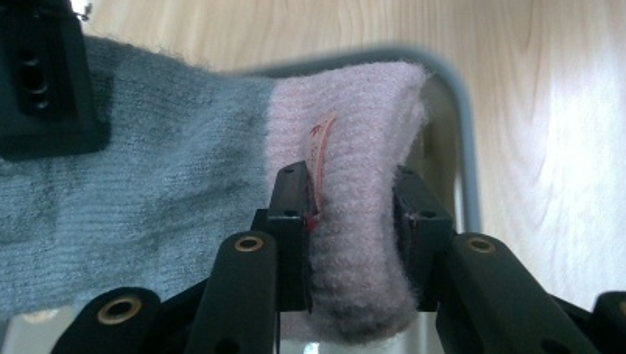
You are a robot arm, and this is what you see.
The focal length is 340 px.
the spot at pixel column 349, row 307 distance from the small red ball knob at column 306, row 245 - Small red ball knob not found
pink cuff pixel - column 357, row 150
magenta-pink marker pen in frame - No
